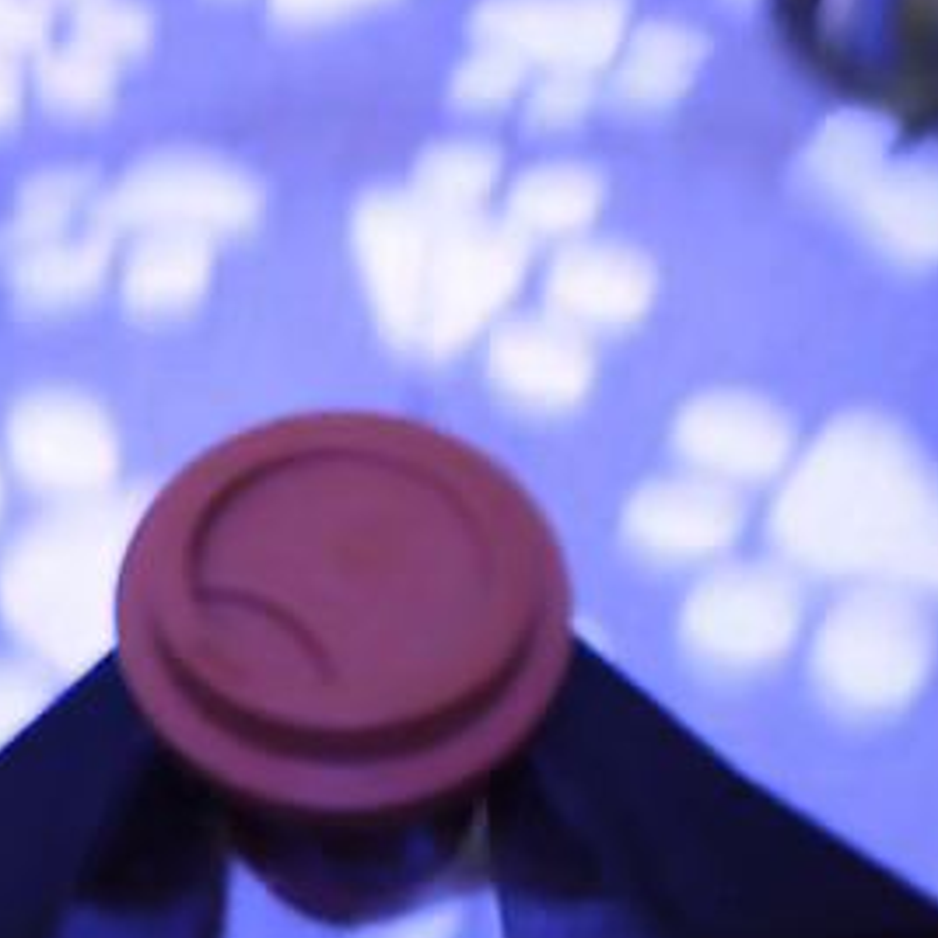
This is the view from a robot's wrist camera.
Set the gripper width for the reddish-brown round coffee capsule at (341, 589): how wide is it (mm)? Answer in JSON.

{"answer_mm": 28}

What is the distance between the camera and the reddish-brown round coffee capsule at (341, 589) (mm)? Answer in JSON.

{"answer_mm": 98}

